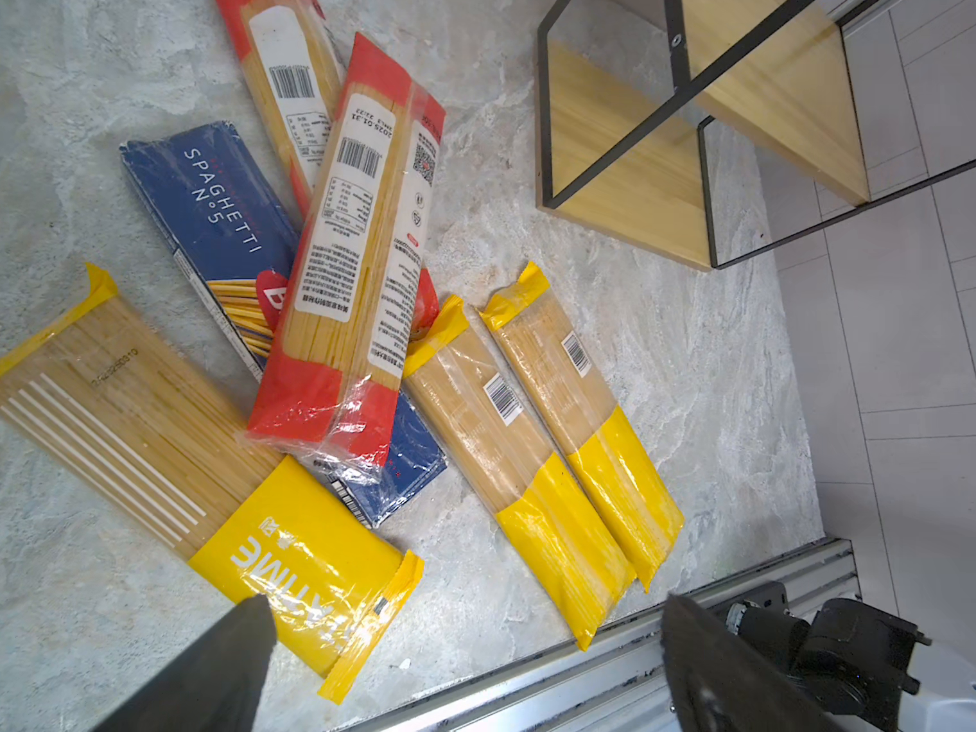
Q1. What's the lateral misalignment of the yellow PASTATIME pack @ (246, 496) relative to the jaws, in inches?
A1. left by 5.3

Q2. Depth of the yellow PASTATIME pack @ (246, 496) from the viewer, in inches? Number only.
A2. 10.1

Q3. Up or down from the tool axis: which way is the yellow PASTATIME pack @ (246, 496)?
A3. down

